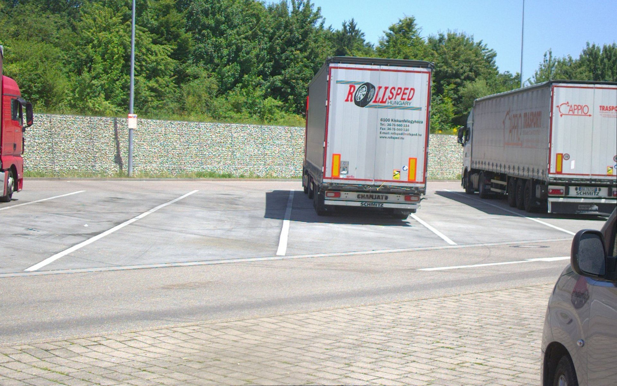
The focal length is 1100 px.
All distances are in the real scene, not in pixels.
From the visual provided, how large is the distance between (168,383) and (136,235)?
14.5m

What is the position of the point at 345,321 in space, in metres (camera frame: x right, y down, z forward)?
(0.35, 1.18, 9.89)

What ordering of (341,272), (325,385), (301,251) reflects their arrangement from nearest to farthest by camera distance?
(325,385) < (341,272) < (301,251)

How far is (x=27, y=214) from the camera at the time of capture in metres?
25.3

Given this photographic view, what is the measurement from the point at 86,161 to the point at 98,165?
0.59m

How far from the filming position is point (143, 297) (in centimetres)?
1260

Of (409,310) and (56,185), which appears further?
(56,185)

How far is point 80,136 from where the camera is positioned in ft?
154

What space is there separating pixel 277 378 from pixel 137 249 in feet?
39.1

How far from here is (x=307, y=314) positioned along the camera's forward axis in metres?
10.1

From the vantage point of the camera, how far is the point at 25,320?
34.3ft

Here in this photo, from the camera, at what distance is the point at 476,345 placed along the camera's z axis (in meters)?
8.87

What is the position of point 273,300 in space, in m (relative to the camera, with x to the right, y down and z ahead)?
(-0.37, 1.23, 12.22)

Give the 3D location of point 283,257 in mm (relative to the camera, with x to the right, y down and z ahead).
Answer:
(-387, 1164, 18961)

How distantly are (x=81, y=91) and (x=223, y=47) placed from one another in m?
9.00

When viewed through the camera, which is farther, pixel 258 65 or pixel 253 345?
pixel 258 65

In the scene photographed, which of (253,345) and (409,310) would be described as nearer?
(253,345)

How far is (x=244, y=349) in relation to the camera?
839 cm

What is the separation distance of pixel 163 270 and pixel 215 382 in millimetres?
9205

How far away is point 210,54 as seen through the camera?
5611 centimetres

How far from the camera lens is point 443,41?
73.3m

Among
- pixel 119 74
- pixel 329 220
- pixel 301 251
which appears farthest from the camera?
pixel 119 74

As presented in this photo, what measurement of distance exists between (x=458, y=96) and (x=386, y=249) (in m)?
49.7
